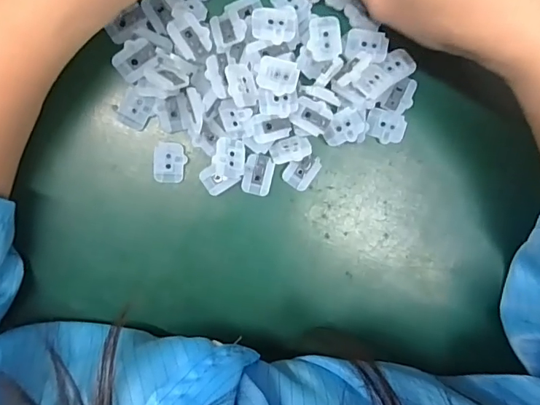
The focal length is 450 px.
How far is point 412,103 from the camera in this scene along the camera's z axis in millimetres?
246

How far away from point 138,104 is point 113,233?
72 mm

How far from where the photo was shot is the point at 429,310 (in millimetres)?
266

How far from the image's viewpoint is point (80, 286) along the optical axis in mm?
248

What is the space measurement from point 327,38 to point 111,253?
16.3 cm

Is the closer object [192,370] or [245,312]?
[192,370]

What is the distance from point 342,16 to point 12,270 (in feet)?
0.71

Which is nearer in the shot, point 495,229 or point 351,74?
point 351,74

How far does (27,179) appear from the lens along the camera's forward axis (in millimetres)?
235

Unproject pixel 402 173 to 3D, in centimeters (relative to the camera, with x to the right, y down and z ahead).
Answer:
(7.5, -1.6, 25.6)

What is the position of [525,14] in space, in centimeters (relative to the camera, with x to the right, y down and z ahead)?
(9.1, -6.7, 16.2)

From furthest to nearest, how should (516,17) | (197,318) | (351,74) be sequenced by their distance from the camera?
(197,318)
(351,74)
(516,17)

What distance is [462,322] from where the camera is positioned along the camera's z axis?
0.27 m

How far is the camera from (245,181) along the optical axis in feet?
0.81

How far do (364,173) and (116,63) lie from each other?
0.471ft

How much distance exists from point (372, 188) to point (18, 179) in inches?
7.40

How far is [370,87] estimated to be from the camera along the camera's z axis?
0.23 m

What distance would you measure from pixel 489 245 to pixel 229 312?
15.6cm

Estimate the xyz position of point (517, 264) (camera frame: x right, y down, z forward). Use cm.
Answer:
(14.1, 3.6, 25.9)

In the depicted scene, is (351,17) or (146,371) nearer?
(146,371)

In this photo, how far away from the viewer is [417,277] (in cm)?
26.3

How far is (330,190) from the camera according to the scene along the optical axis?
256mm

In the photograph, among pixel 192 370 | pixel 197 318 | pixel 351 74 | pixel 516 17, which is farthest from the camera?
pixel 197 318
